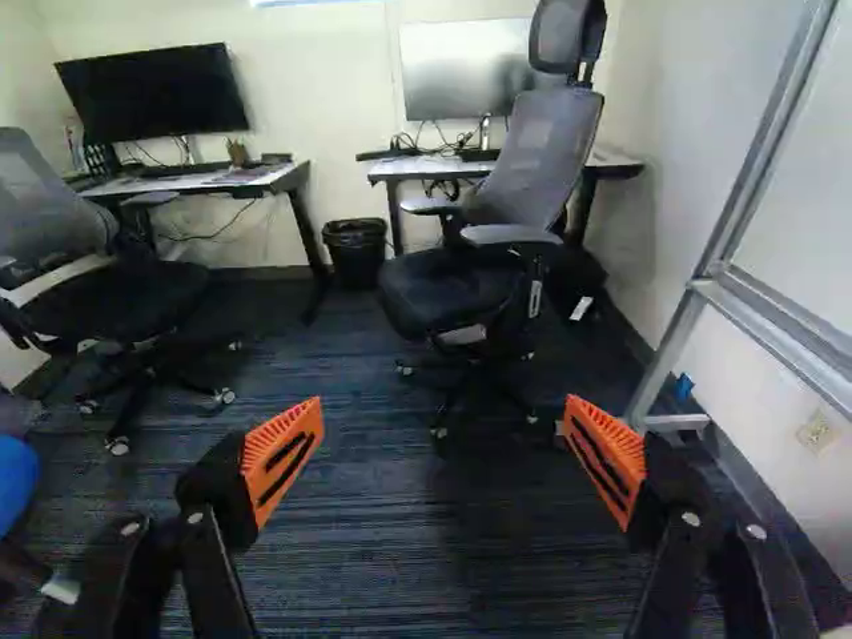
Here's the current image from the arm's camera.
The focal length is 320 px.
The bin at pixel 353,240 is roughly 12.9 inches across.
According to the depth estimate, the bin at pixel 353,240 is 73.0 inches from the camera.
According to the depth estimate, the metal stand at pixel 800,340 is 21.2 inches from the camera.
